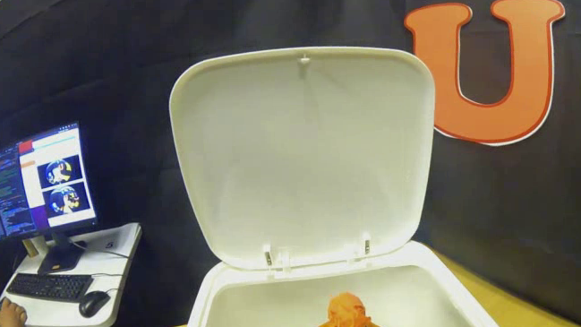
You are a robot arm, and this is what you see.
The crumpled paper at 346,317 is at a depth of twelve centimetres.
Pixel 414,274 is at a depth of twenty-two centimetres.
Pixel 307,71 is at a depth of nineteen centimetres.
